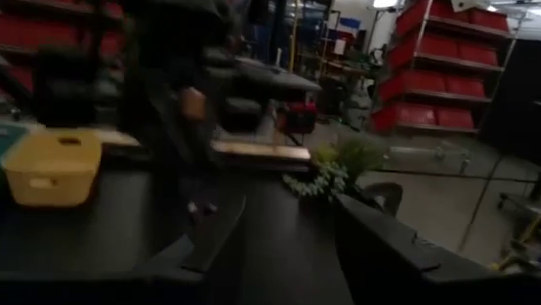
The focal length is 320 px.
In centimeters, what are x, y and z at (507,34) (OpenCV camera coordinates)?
(235.3, -117.2, 319.9)

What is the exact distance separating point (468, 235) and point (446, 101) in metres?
1.601

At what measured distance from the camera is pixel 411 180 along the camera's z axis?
122.73 inches

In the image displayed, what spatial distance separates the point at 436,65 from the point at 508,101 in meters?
0.916

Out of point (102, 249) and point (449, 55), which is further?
point (449, 55)

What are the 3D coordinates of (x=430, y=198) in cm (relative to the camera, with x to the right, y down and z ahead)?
(138.5, 40.3, 279.4)

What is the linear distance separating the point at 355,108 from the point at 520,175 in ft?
6.541

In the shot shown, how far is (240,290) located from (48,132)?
407 millimetres

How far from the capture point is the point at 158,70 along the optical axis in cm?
23.5

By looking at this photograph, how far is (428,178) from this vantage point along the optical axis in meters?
3.259

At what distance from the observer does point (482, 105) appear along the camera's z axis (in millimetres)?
3533

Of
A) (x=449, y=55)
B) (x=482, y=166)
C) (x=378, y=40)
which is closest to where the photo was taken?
(x=449, y=55)

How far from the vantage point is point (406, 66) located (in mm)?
3084

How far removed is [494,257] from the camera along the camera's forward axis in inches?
82.44

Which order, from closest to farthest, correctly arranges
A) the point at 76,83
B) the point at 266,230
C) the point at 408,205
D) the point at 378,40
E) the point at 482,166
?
1. the point at 76,83
2. the point at 266,230
3. the point at 408,205
4. the point at 482,166
5. the point at 378,40

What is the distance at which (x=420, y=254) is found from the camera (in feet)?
0.213

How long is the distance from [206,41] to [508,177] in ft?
14.024

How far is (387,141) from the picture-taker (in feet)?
11.035

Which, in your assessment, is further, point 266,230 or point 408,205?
point 408,205

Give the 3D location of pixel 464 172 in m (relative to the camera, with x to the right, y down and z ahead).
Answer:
(2.180, 0.225, 3.624)

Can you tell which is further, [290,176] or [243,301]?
[290,176]

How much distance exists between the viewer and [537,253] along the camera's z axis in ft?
6.792

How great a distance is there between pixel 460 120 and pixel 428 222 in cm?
168.4
